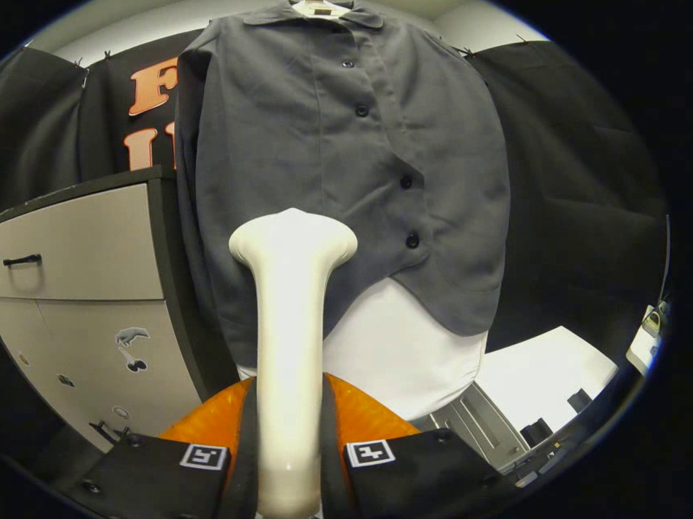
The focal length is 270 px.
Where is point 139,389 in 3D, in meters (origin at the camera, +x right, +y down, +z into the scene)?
(-0.333, 0.258, 0.291)

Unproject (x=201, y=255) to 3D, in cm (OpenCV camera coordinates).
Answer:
(-17.4, -0.7, 28.6)

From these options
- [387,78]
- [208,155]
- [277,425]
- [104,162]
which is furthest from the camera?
[104,162]

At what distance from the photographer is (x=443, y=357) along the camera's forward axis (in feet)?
1.097

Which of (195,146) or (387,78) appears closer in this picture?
(195,146)

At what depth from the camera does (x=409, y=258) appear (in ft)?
0.974

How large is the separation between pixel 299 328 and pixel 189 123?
30.1 centimetres

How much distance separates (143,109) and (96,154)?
1.023ft

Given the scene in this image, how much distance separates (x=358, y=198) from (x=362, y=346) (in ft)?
0.637

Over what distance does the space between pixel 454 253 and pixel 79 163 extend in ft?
4.573

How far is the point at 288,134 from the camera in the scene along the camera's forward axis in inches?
10.39

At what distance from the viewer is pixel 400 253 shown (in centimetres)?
29.5

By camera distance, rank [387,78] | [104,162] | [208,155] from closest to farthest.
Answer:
[208,155] → [387,78] → [104,162]

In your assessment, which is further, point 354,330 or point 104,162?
point 104,162

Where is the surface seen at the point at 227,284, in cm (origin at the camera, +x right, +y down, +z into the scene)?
(-12.8, 3.1, 26.4)

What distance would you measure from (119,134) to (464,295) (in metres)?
1.282

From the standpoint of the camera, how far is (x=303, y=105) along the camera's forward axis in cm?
26.2

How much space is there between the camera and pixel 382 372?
0.313m

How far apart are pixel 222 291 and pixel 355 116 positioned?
0.283 metres

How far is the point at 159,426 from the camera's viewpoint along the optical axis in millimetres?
323

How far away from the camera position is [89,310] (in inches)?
9.23

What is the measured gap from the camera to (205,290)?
29.7cm

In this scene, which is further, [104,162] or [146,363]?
[104,162]
